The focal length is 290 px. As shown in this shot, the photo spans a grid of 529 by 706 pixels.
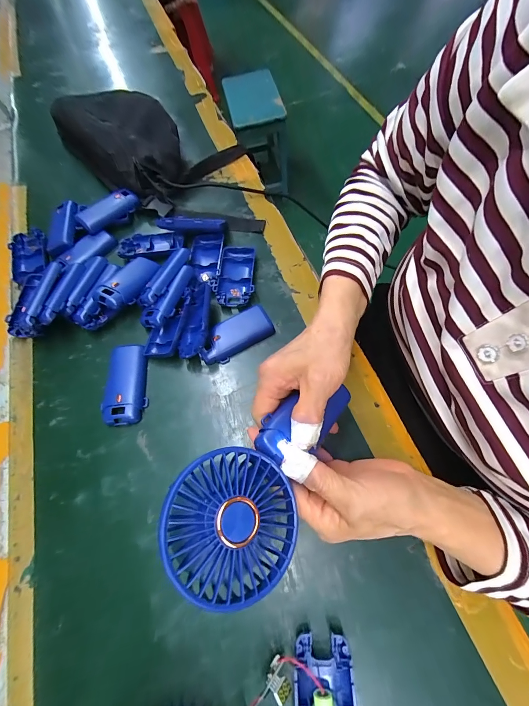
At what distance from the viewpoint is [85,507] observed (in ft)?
0.959

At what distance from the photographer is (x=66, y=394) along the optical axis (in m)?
0.347

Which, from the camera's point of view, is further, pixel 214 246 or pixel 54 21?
pixel 54 21

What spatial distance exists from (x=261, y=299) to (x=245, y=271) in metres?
0.051

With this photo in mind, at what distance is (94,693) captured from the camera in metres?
0.237

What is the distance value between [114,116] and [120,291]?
1.068 feet

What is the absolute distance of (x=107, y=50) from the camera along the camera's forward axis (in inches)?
36.71

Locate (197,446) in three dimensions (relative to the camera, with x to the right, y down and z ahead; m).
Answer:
(-0.071, 0.099, 0.311)

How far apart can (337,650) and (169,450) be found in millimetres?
218

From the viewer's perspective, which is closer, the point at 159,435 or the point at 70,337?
the point at 159,435

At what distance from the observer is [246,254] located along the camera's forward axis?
41.0cm

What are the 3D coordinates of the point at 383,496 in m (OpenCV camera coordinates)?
(0.076, 0.092, 0.189)

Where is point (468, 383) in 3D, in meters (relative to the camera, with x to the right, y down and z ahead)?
(0.148, 0.023, 0.214)

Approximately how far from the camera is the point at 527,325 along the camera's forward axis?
0.605 feet

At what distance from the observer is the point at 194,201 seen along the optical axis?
472 mm

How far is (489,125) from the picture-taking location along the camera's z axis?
0.580ft

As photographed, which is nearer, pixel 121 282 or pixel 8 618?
pixel 8 618

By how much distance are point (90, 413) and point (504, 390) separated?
0.386 m

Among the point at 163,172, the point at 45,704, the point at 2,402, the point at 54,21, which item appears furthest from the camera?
the point at 54,21

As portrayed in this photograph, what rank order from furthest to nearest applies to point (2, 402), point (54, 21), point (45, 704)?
1. point (54, 21)
2. point (2, 402)
3. point (45, 704)

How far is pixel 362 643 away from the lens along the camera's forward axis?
0.240 meters

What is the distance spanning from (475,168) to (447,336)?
11.1 centimetres

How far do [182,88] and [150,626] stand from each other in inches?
36.25
